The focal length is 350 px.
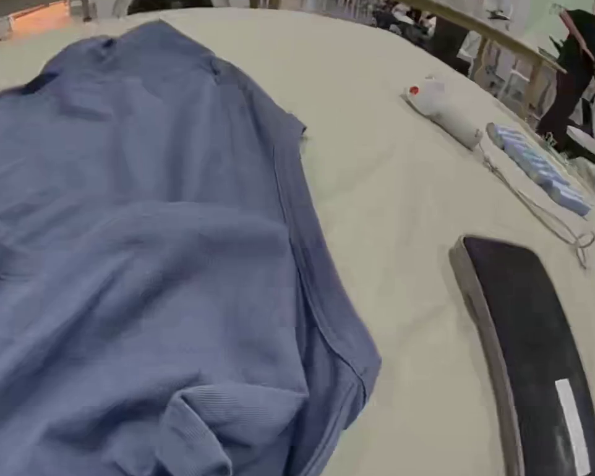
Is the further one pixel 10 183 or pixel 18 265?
pixel 10 183

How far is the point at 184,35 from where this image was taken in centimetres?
38.7

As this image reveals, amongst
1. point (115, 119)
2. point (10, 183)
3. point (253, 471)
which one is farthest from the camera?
point (115, 119)

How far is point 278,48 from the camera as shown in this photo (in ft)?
1.724

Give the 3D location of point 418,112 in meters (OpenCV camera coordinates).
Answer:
(0.152, -0.157, 0.414)

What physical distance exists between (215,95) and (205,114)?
3.9cm

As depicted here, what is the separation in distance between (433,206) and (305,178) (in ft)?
0.333

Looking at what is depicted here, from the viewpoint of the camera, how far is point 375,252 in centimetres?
21.0

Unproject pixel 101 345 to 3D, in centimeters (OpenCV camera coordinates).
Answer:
(-8.6, 4.6, 13.3)

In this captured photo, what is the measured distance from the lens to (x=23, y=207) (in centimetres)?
18.9

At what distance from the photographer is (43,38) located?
616 millimetres

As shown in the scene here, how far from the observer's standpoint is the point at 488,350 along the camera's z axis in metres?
0.172

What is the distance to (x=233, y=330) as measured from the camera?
0.500ft

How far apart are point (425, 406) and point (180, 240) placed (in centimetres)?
14.1

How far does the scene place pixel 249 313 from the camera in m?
0.160

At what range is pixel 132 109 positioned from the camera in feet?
0.981

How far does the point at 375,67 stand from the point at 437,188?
34.8 centimetres

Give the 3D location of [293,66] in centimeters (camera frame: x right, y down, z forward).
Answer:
(0.7, -23.2, 45.3)

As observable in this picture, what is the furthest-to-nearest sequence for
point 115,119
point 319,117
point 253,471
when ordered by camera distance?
1. point 319,117
2. point 115,119
3. point 253,471

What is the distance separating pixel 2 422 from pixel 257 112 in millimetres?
277

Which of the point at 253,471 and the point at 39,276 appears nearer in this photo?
the point at 253,471

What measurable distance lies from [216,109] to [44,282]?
225mm
